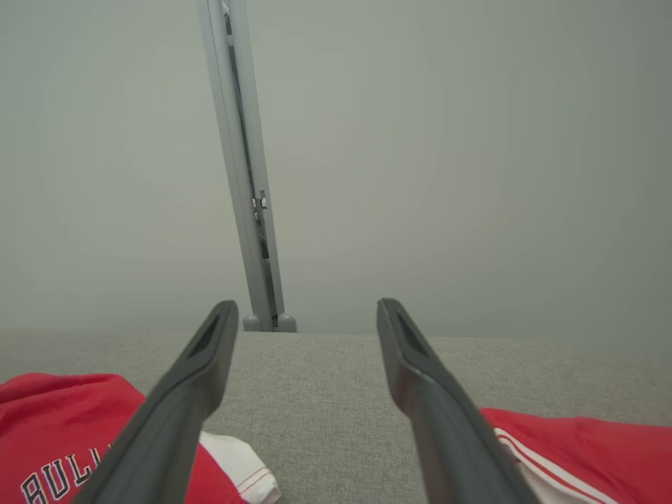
Pixel column 59, row 206: less than 500 millimeters from camera? Write 1 for yes and 0 for no. 0
The shorts seen at column 31, row 435 nearer to the lens than pixel column 562, row 362? Write 1 for yes and 0 for no. 1
Depth estimate for pixel column 549, row 446, please. I need it in millimeters. Number only. 212
How much distance separates the camera from pixel column 406, row 215, in millimeters? Number only. 608
